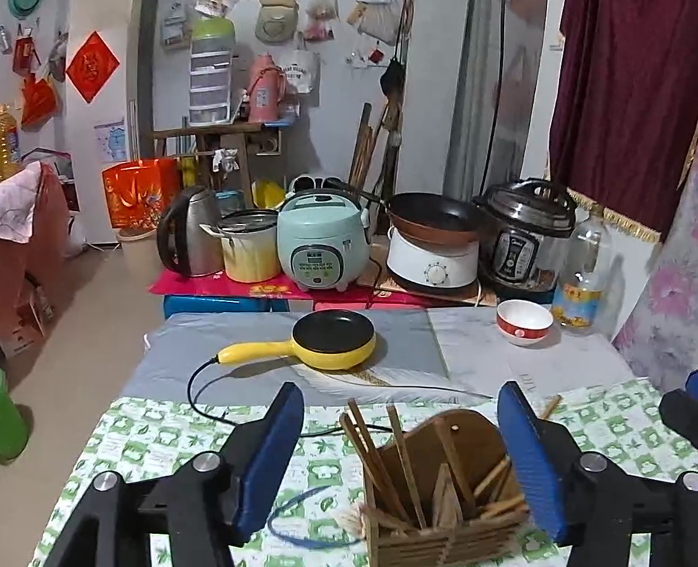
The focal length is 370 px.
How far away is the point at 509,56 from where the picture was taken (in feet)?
6.005

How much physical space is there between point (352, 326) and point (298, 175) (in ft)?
6.136

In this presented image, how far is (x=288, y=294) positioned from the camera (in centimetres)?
88.0

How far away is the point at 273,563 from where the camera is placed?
1.014ft

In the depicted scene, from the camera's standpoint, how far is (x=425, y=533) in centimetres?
24.8

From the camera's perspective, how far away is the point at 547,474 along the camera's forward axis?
7.7cm

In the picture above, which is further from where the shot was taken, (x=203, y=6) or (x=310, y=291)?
(x=203, y=6)

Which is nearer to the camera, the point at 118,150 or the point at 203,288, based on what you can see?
the point at 203,288

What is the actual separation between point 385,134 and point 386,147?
0.081m

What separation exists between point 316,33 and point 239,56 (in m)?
0.481

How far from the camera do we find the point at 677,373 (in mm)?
507

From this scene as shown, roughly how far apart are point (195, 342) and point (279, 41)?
1944mm

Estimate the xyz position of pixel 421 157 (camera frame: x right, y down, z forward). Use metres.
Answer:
(0.422, -0.766, 2.138)

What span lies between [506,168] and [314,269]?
73.93 inches

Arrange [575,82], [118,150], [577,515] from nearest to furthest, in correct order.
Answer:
1. [577,515]
2. [575,82]
3. [118,150]

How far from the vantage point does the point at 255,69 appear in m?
1.684

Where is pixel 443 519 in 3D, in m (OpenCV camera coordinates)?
(0.073, 0.198, 0.259)

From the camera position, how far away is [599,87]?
0.711 meters

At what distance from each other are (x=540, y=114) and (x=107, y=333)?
1.946 meters

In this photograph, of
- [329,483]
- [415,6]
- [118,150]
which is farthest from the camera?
[118,150]

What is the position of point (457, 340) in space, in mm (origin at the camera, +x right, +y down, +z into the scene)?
(217, 115, 721)

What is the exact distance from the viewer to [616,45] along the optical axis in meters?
0.608

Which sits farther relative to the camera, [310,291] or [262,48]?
[262,48]
